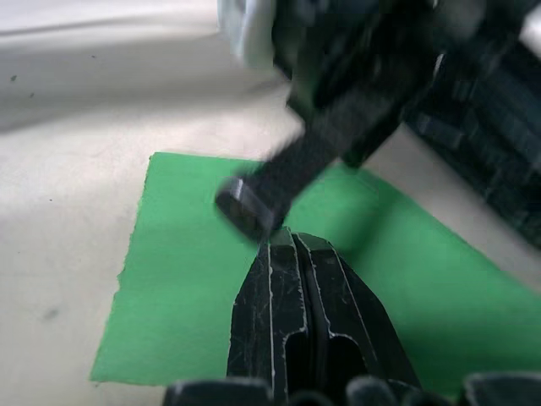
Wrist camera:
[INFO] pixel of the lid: not in view
[INFO] lens-to-surface at (532, 216) distance: 8.8 cm
[INFO] the surface at (82, 244) z distance from camera: 11.0 cm
[INFO] green sheet in view: 1
